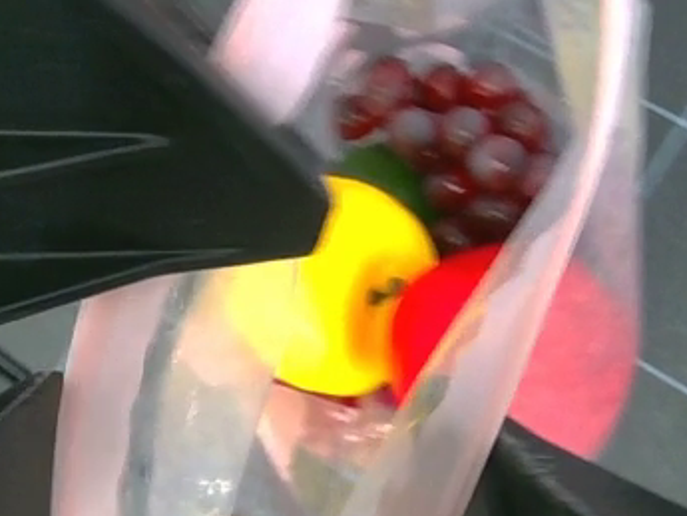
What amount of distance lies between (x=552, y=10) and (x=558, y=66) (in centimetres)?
2.8

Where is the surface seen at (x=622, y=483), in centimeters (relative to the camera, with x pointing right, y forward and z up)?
(3.4, 9.9, -2.8)

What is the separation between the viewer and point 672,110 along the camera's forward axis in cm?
39.7

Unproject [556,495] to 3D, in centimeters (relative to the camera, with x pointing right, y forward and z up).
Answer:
(2.4, 9.2, -2.7)

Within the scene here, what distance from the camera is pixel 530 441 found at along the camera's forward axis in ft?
0.369

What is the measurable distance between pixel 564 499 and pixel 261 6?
3.01 inches

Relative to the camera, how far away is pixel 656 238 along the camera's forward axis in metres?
0.394

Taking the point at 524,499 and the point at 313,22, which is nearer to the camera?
the point at 524,499

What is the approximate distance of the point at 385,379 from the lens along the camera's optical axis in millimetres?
285

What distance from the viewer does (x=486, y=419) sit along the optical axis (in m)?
0.119

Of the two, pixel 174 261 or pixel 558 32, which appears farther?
pixel 558 32

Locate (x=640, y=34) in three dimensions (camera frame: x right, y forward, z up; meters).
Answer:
(0.142, 0.401, 0.108)

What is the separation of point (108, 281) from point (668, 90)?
353mm

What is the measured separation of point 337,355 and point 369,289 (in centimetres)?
2.6

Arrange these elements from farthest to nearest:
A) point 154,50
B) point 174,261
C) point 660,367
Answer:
point 660,367, point 174,261, point 154,50

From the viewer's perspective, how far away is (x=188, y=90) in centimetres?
10.0

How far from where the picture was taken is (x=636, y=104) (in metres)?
0.398

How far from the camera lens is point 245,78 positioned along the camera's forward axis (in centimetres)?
11.4

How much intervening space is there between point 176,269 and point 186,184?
0.015m

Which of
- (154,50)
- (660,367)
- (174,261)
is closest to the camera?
(154,50)

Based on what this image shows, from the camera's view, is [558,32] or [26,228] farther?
[558,32]

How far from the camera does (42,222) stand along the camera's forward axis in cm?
10.5
